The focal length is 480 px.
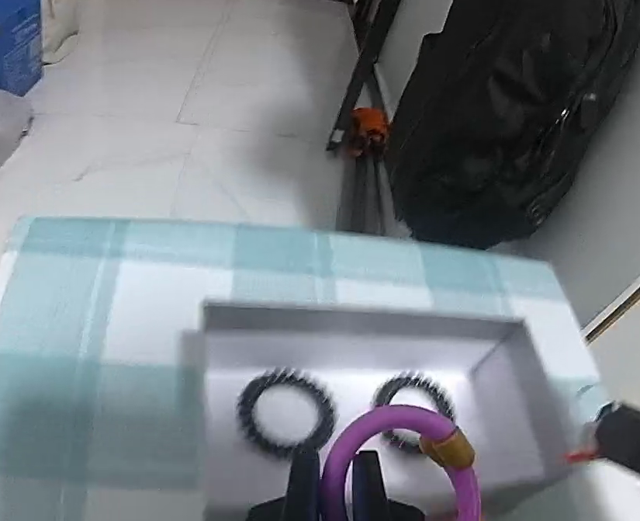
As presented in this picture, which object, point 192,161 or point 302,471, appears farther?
point 192,161

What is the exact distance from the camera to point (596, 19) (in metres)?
0.339

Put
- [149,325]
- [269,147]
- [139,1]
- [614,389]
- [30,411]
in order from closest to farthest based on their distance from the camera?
1. [30,411]
2. [149,325]
3. [614,389]
4. [269,147]
5. [139,1]

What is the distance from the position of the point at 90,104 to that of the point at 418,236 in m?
0.972

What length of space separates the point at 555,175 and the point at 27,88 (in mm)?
1284

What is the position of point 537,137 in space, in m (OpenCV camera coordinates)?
(0.216, -0.132, 0.439)

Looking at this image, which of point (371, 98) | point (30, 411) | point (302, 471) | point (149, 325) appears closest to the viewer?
point (302, 471)

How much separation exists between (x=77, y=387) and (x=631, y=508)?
36.9 cm

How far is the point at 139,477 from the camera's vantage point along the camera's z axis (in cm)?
20.4

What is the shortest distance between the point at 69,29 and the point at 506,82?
1429 mm

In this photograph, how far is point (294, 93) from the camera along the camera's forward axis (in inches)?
53.81

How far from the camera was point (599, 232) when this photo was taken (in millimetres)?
460

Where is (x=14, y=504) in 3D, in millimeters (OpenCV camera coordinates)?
(-150, 109, 173)

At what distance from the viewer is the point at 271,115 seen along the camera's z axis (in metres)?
1.250

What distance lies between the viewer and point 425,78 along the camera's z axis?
58.6cm

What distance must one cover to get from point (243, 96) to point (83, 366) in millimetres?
1180

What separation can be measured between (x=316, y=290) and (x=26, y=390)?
191 mm

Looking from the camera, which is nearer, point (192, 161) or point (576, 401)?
point (576, 401)

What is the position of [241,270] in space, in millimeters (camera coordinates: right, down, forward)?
(-51, 6, 311)

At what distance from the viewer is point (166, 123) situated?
1.124 meters

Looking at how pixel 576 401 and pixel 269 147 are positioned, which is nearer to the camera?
pixel 576 401

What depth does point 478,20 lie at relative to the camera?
47.0cm

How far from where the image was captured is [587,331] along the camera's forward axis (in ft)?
1.517
